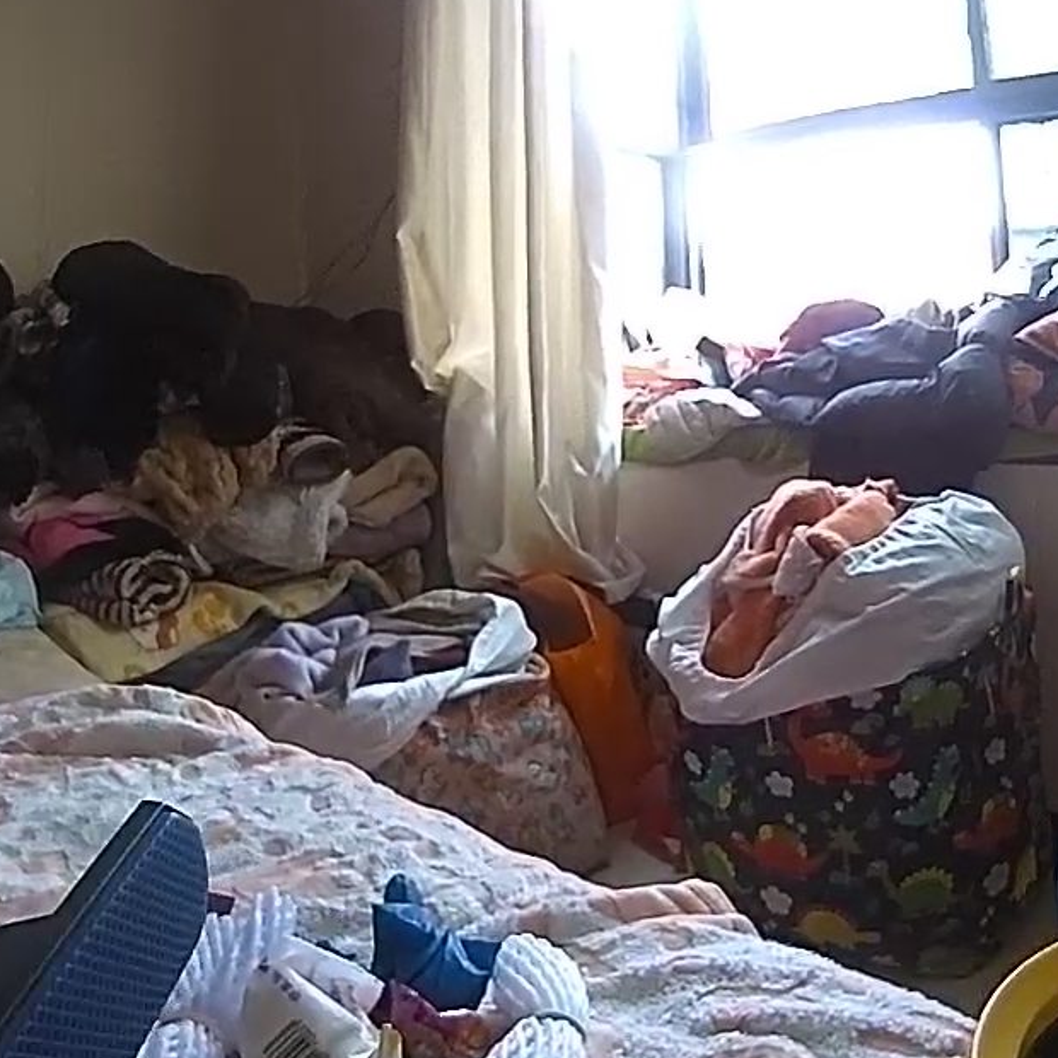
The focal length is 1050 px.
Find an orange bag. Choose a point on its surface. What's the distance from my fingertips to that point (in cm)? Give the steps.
Where the fingertips would meet: at (644, 815), depth ≈ 12.9 cm
Orange bag: at (581, 633), depth ≈ 181.9 cm
Forward = object depth - fingertip depth = 181.9 - 12.9 = 169.0 cm
Right of the fingertips ≈ -9.6 cm
Down from the fingertips ≈ 15.0 cm
Total distance = √(forward² + right² + down²) = √(169.0² + (-9.6)² + 15.0²) = 169.9 cm
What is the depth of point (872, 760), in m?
1.22
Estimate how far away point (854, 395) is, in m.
1.66
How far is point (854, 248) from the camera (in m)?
2.48
